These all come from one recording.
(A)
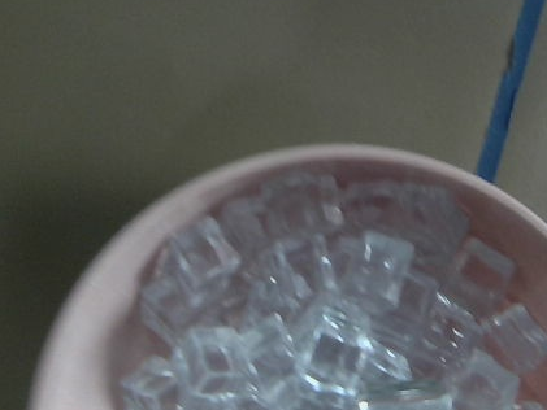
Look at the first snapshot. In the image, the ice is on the right.
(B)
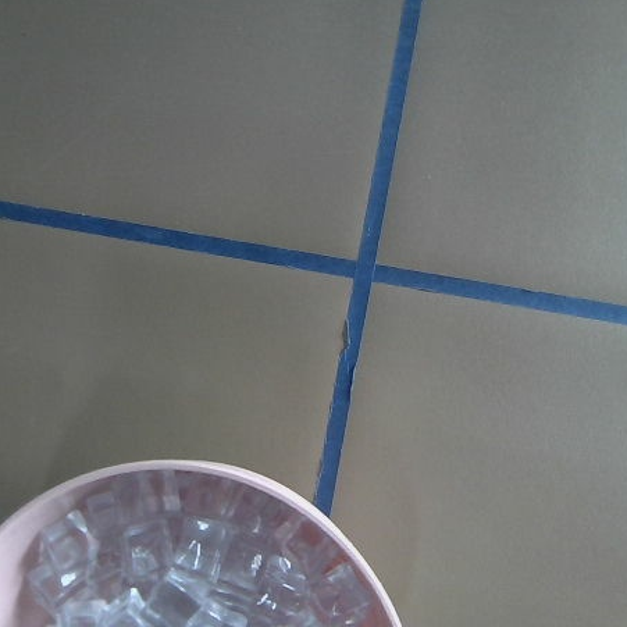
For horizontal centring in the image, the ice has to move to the right.
